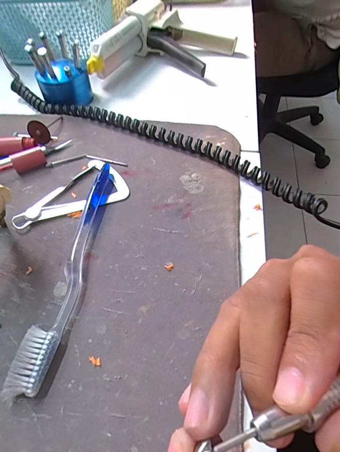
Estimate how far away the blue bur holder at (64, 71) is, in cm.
36.0
